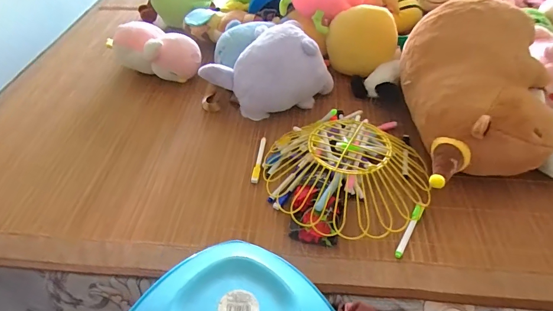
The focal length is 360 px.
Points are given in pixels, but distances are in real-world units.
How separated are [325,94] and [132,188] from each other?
1.482 feet

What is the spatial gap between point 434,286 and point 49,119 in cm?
82.7

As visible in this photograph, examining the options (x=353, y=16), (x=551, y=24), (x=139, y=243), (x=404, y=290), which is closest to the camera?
(x=404, y=290)

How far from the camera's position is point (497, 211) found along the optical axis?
596 mm

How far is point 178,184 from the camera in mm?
640

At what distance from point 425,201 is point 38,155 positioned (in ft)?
2.417

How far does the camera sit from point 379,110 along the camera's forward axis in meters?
0.782

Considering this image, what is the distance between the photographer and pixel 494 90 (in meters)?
0.560

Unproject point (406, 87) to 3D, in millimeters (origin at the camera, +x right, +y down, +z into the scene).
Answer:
(252, -131, 688)

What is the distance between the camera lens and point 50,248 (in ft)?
1.879

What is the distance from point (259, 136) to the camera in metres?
0.729

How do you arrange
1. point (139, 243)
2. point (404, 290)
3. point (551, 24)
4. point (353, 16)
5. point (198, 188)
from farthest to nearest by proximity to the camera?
point (551, 24), point (353, 16), point (198, 188), point (139, 243), point (404, 290)

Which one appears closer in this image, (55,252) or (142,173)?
(55,252)

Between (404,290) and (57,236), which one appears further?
(57,236)

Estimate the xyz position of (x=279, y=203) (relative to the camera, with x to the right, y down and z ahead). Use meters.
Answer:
(0.005, 0.081, 0.596)

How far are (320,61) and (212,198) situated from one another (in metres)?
0.352

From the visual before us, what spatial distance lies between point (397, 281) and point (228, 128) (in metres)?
0.440

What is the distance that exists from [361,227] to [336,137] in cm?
17.9

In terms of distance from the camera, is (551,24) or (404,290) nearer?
(404,290)

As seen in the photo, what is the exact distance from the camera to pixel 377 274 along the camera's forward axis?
516 millimetres

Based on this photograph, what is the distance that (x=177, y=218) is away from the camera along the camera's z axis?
0.592 meters

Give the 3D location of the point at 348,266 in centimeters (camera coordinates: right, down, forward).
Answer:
(10.7, 16.5, 52.9)

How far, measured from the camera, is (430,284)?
1.653ft
